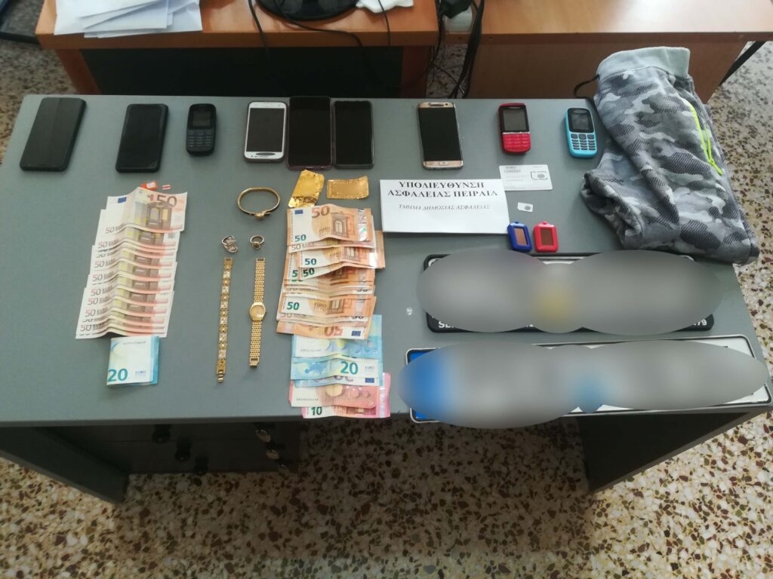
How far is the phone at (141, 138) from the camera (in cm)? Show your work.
Edges: (147, 103), (136, 173)
Real size across the line of sight ≈ 12.5 cm
Apparent size = √((147 − 136)² + (173 − 103)²) = 71 px
Focal length ≈ 580 px
Depth = focal length × real size ÷ apparent size = 580 × 12.5 ÷ 71 = 102.1 cm
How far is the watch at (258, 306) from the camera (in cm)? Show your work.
Edges: (257, 258), (257, 366)
Real size across the line of sight ≈ 16.6 cm
Apparent size = 366 − 258 = 108 px
Depth = focal length × real size ÷ apparent size = 580 × 16.6 ÷ 108 = 89.1 cm
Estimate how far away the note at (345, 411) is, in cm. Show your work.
Edges: (302, 408), (390, 407)
Real size across the line of sight ≈ 12.6 cm
Apparent size = √((390 − 302)² + (408 − 407)²) = 88 px
Depth = focal length × real size ÷ apparent size = 580 × 12.6 ÷ 88 = 83.0 cm
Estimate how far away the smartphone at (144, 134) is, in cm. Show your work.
Edges: (147, 103), (136, 173)
Real size across the line of sight ≈ 12.4 cm
Apparent size = √((147 − 136)² + (173 − 103)²) = 71 px
Depth = focal length × real size ÷ apparent size = 580 × 12.4 ÷ 71 = 101.3 cm
